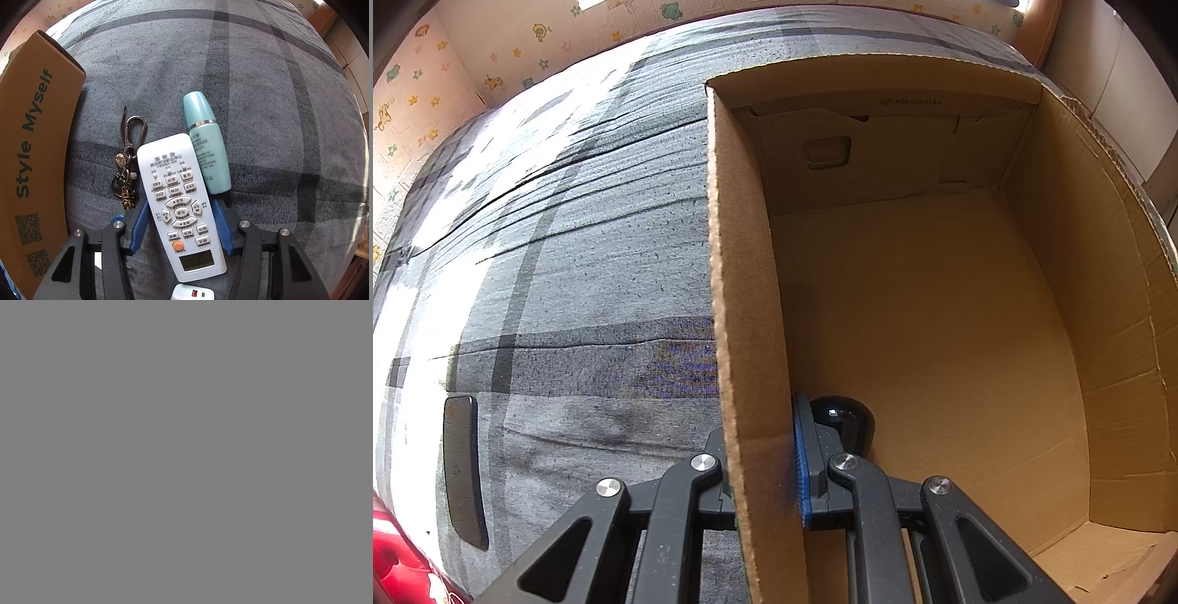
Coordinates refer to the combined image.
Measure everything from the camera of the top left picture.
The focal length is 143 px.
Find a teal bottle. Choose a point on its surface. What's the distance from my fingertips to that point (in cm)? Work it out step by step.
Where the fingertips would meet: at (183, 199), depth ≈ 12.9 cm
Teal bottle: at (207, 147), depth ≈ 10.3 cm
Forward = object depth - fingertip depth = 10.3 - 12.9 = -2.6 cm
Right of the fingertips ≈ 1.8 cm
Down from the fingertips ≈ -4.5 cm
Distance = √(forward² + right² + down²) = √((-2.6)² + 1.8² + (-4.5)²) = 5.5 cm
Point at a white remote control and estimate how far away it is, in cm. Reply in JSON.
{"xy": [179, 203], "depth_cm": 10.4}
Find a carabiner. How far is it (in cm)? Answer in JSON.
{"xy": [127, 161], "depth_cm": 12.3}
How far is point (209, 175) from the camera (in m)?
0.103
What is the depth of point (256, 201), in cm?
10.6
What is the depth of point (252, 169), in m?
0.111
